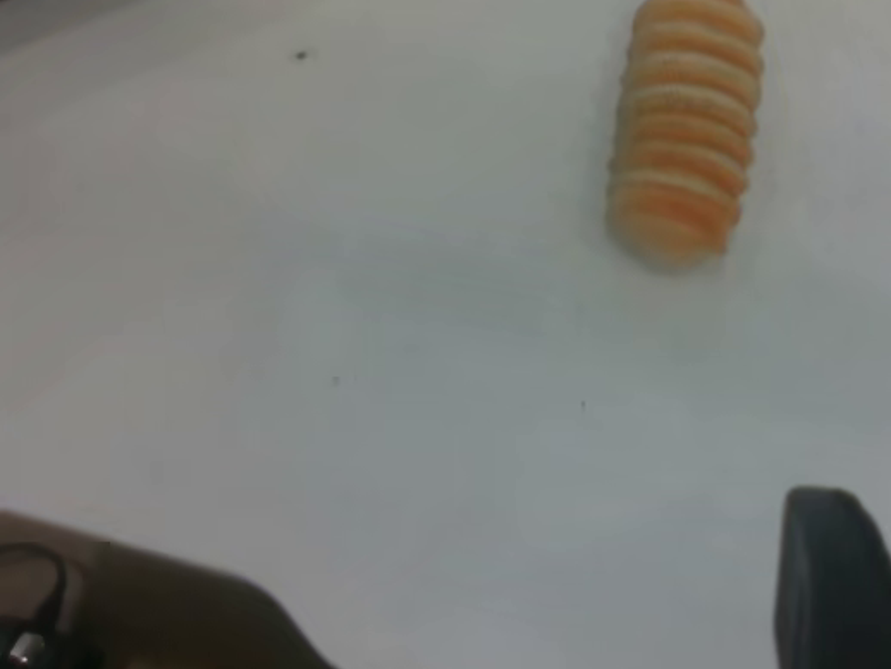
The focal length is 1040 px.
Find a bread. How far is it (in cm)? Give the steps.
Pixel: (682, 160)
Edge pixels: (620, 111), (754, 132)
Size in pixels = √((754 − 620)² + (132 − 111)²) = 136 px
Physical size ≈ 6.1 cm
Depth = focal length × physical size / size in pixels = 1040 × 6.1 / 136 = 46.6 cm
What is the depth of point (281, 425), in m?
0.437
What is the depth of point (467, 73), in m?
0.514
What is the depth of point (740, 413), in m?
0.445
